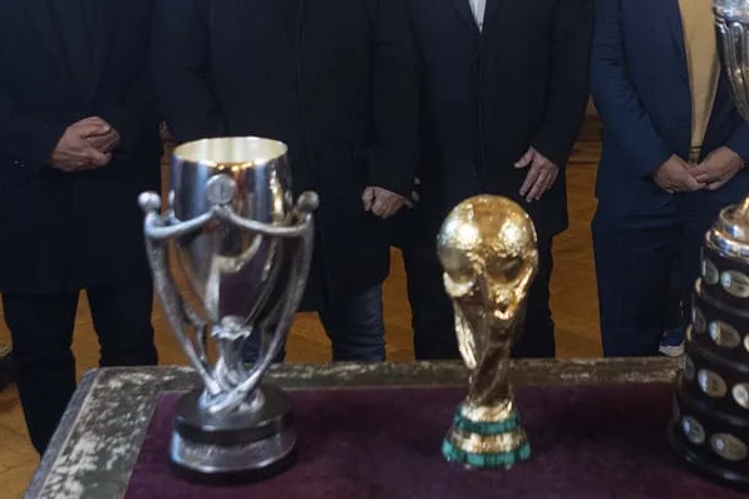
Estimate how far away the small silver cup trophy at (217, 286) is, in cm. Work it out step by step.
Edges: (219, 137), (258, 474)
Real size ≈ 37.8 cm
Size in the image = √((258 - 219)² + (474 - 137)²) = 339 px
Focal length ≈ 1270 px
Distance from the camera = focal length × real size / size in the image = 1270 × 37.8 / 339 = 141.6 cm
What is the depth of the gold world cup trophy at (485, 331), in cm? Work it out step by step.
Edges: (487, 194), (487, 468)
Real size ≈ 30.3 cm
Size in the image = 468 - 194 = 274 px
Distance from the camera = focal length × real size / size in the image = 1270 × 30.3 / 274 = 140.4 cm
